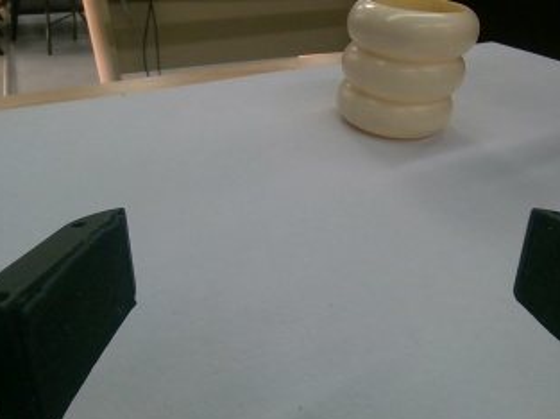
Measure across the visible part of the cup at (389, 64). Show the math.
Physical span ≈ 10.0 cm
Edges: (342, 59), (464, 74)
Span in the image = sqrt((464 - 342)^2 + (74 - 59)^2) = 123 px
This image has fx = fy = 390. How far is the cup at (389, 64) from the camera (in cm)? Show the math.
Distance = focal length * physical span / span in the image = 390 * 10.0 / 123 = 31.7 cm
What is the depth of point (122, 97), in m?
0.38
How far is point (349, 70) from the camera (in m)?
0.33
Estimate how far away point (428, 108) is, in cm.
32.0
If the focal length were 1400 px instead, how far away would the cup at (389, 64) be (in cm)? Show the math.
Distance = focal length * physical span / span in the image = 1400 * 10.0 / 123 = 113.8 cm
